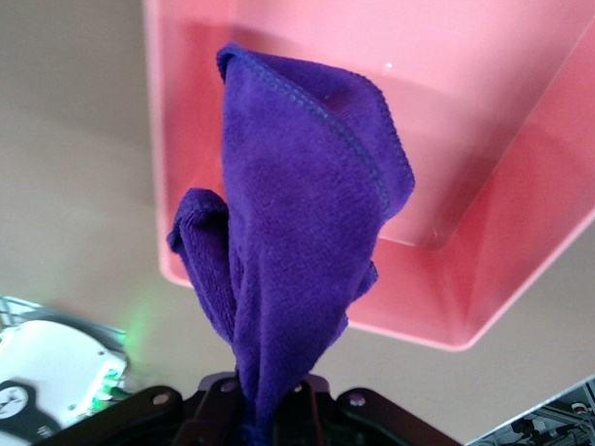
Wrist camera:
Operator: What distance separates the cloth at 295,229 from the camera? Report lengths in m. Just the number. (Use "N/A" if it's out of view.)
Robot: 0.123
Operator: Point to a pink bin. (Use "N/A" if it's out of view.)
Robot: 510,181
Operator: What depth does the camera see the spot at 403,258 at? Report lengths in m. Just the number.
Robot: 0.355
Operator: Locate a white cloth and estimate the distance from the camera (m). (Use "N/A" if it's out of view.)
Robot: N/A
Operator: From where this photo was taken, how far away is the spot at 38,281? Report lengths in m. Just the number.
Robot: 0.500
